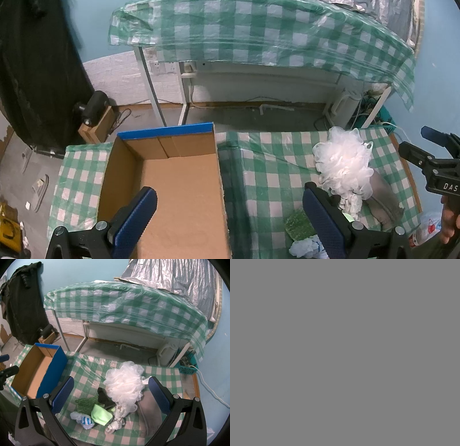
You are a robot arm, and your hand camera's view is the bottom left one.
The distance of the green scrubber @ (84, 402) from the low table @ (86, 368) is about 17 cm.
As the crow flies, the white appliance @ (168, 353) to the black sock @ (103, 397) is 76 cm.
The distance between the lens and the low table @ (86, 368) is 41 cm.
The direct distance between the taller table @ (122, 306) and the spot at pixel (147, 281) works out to 40 cm.
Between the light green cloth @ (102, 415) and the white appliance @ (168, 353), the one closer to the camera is the light green cloth.
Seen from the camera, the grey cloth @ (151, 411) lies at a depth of 28 cm.
